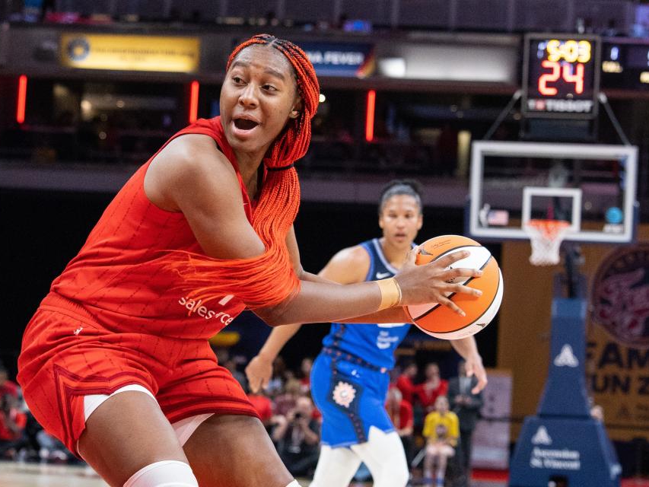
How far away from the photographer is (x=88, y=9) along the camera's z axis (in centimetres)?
2029

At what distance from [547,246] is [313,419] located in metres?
3.79

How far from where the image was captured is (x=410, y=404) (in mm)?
13175

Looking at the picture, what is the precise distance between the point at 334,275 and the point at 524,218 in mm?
5911

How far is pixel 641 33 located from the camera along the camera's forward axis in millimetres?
18754

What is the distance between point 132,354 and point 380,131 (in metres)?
17.1

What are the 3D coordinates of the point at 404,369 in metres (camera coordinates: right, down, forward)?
(1.30, 2.05, 16.23)

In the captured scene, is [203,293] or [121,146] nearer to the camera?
[203,293]

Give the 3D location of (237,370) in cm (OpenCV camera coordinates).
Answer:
(-158, 231, 1815)

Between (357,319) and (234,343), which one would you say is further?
(234,343)

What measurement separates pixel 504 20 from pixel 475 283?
1683cm

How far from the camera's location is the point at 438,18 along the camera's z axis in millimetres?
19552

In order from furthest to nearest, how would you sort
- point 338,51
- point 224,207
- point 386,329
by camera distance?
point 338,51
point 386,329
point 224,207

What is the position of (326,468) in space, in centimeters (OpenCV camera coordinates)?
(1, 126, 559)

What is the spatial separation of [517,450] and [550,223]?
2.54 m

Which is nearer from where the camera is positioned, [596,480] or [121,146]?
[596,480]

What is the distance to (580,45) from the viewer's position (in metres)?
11.0

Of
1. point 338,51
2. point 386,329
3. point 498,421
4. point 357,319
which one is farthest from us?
point 338,51

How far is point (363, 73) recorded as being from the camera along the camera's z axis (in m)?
18.5

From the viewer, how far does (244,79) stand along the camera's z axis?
3.04 meters

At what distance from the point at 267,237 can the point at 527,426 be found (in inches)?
333

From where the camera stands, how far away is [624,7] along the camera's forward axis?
62.9 feet

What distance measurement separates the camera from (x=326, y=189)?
59.4 ft
